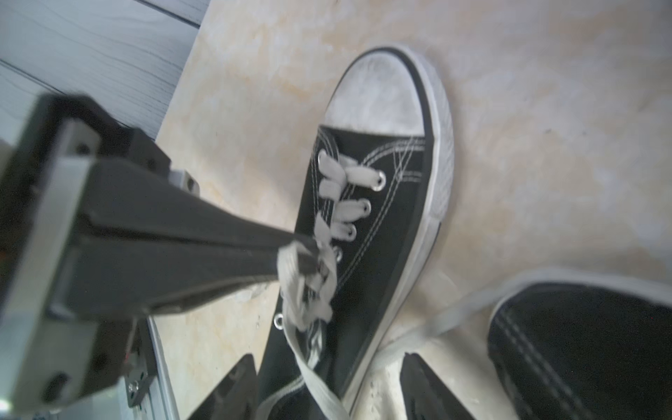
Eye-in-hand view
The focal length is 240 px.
Name the horizontal direction in the image that the scuffed grey-white toe cap at (374, 105) should be moved to align with the gripper.
A) left B) right

A) left

Looking through the camera, how would the scuffed grey-white toe cap at (374, 105) have to move, left/right, up/down and forward/back, to end up at the shoe at (379, 180)?
A) right 0.2cm, down 3.9cm and back 0.5cm B) right 0.2cm, up 3.9cm and back 0.5cm

A) right 0.2cm, down 3.9cm and back 0.5cm

